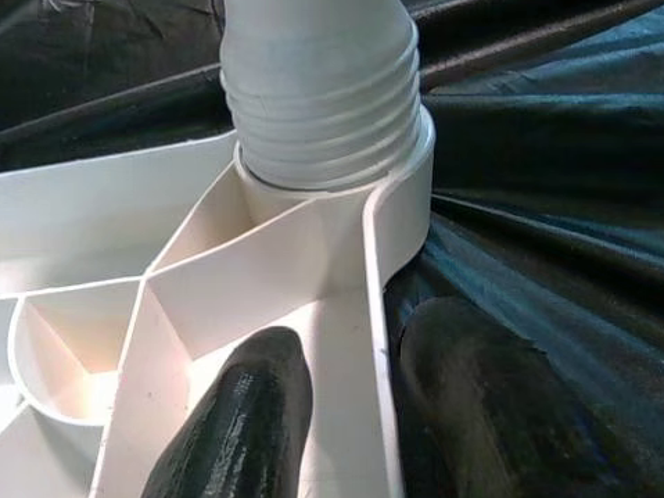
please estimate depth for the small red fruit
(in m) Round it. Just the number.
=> Can't see any small red fruit.
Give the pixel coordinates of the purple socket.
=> No purple socket in view.
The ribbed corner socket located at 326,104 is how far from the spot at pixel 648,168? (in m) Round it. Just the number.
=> 0.11
